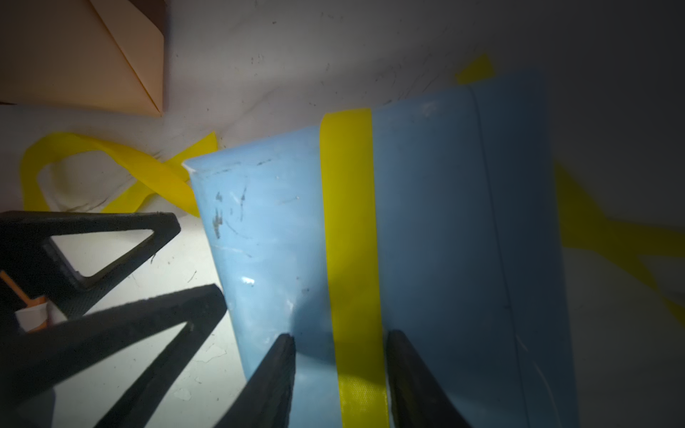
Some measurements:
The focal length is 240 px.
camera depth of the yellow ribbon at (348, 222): 8.8 centimetres.
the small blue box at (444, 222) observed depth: 8.4 centimetres.
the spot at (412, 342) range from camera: 8.9 centimetres.
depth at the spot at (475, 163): 8.0 centimetres.
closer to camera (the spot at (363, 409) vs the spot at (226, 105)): The spot at (363, 409).
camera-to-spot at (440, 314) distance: 8.7 centimetres.
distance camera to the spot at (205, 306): 9.6 centimetres.
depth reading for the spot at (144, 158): 18.5 centimetres.
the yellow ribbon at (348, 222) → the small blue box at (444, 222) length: 3.4 centimetres.
